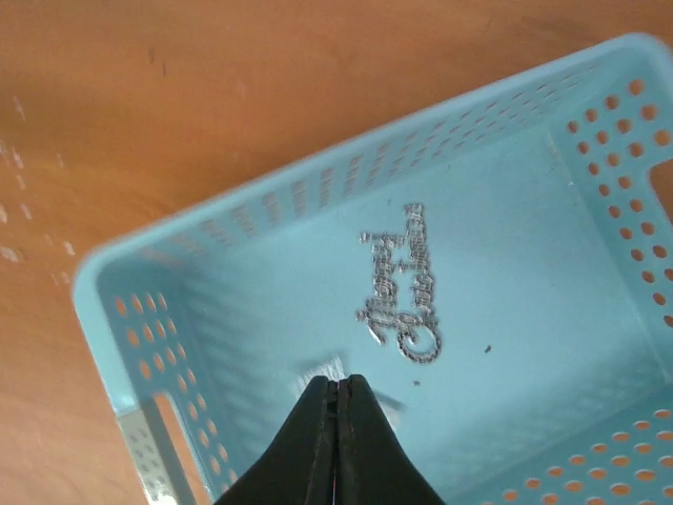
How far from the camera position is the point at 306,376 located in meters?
0.25

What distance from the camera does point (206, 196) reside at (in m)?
0.26

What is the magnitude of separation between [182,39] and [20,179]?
0.13m

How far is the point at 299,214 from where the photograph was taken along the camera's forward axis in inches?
9.39

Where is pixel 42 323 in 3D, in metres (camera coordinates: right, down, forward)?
(-0.174, 0.043, 0.241)

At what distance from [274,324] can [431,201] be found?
12.6cm

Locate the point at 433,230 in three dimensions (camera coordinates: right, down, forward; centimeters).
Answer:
(6.3, -1.3, 26.4)

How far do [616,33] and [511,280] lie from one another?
0.20 meters

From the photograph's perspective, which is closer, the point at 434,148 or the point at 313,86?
the point at 434,148

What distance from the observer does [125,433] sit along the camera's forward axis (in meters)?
0.16

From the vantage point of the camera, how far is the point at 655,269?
243 mm

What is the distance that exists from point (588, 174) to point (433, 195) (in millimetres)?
100

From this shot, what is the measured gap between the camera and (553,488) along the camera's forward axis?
0.720 feet

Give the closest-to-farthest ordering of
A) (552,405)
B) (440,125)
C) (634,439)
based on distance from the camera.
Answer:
(440,125) → (634,439) → (552,405)

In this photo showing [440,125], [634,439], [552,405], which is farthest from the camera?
[552,405]

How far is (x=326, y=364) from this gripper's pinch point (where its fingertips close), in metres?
0.16

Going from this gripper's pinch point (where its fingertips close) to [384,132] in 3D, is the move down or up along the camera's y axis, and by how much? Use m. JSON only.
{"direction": "up", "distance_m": 0.085}

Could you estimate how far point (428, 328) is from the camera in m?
0.26

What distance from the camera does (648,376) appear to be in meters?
0.26

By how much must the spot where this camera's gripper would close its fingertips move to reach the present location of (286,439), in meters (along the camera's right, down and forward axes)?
(-0.009, -0.004, -0.033)

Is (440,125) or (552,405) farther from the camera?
(552,405)

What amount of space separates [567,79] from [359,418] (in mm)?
218

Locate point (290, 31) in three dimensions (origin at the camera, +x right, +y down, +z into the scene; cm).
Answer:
(-3.0, -14.7, 27.3)

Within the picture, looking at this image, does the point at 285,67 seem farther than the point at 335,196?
Yes

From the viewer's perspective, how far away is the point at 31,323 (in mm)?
240

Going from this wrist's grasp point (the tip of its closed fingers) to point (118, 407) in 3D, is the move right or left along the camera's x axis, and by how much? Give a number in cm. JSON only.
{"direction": "left", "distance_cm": 8.8}

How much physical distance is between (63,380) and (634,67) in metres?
0.36
